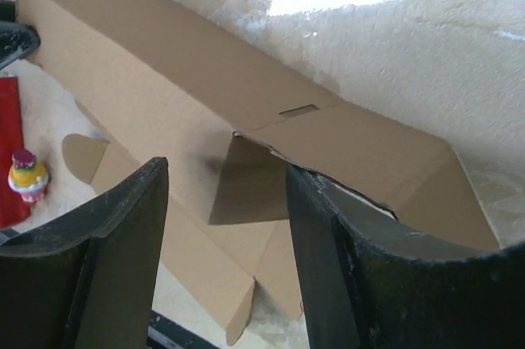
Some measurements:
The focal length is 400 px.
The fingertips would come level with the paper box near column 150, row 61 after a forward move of forty-seven millimetres.
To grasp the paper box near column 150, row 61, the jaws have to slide left.
